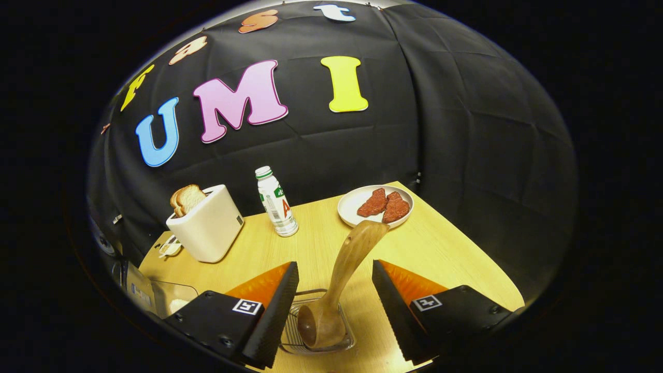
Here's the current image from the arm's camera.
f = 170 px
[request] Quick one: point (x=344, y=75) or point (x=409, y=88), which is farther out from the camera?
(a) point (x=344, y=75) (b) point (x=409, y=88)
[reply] (b) point (x=409, y=88)
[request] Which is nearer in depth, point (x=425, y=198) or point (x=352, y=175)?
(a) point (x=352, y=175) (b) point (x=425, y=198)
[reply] (a) point (x=352, y=175)
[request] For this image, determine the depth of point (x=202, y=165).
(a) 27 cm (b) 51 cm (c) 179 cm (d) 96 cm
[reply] (b) 51 cm
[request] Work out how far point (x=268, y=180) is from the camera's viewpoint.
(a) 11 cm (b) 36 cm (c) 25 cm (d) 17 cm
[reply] (b) 36 cm
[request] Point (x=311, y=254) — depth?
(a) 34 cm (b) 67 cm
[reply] (a) 34 cm
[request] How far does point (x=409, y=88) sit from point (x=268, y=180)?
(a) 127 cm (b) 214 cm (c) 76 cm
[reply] (c) 76 cm
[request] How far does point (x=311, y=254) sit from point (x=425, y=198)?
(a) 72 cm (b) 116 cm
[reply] (a) 72 cm
